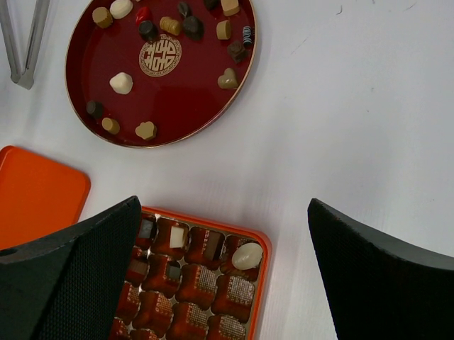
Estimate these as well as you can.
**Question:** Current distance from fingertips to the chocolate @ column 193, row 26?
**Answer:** approx. 335 mm

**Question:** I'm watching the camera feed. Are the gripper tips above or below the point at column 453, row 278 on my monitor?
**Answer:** above

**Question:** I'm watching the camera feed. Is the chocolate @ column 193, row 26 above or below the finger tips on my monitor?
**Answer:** above

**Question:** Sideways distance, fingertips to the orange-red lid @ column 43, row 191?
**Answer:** left 286 mm

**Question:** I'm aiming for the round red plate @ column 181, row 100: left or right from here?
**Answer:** left

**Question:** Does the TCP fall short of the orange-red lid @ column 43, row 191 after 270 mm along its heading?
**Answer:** no

